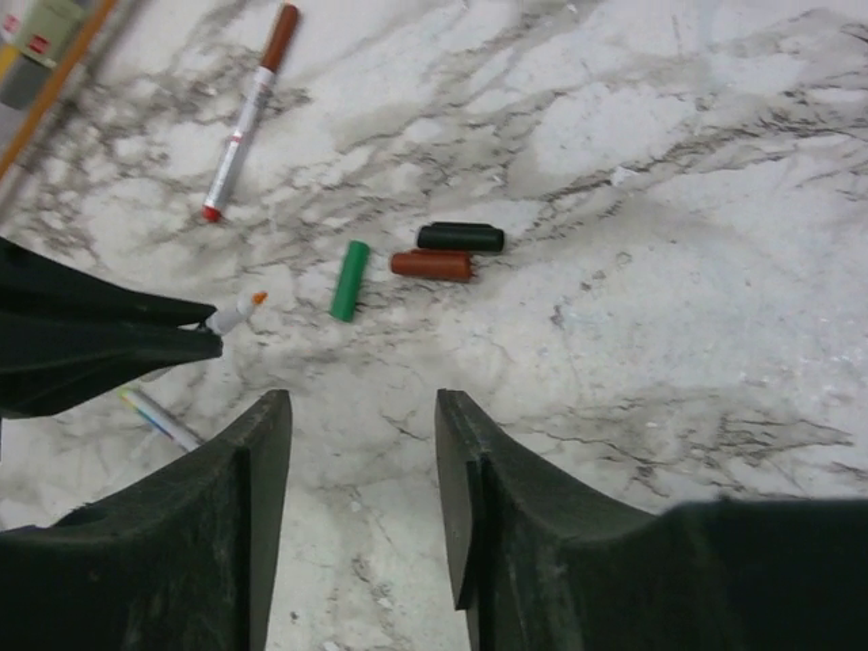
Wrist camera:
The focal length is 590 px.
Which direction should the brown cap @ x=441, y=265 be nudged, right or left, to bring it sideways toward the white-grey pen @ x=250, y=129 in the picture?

Left.

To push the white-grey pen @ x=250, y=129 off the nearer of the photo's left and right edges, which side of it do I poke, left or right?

Right.

